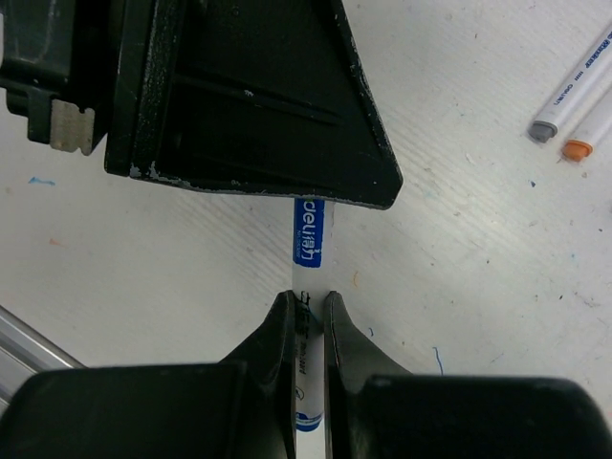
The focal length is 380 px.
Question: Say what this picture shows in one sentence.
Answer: A black gripper holds a white and blue marker above a pale, marked surface, with another black device at the top and more markers off to the right.

Question: What distance separates the pen at [308, 239] from the camera? In cm, please.
Answer: 13.2

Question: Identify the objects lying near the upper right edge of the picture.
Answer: They are two white markers, one with a grey end and one with an orange end.

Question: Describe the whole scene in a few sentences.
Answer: Two dark gripper fingers come in from the bottom and close around a white marker with a blue label, whose upper end meets a worn black mechanical part. Beneath them is a whitish surface dotted with small coloured pen marks. Two more white markers, one with a grey end and one with an orange end, lie near the right edge, and a metallic strip crosses the lower left.

Question: From this vantage point, how far off is pixel [255, 312]? In cm, please.
Answer: 22.2

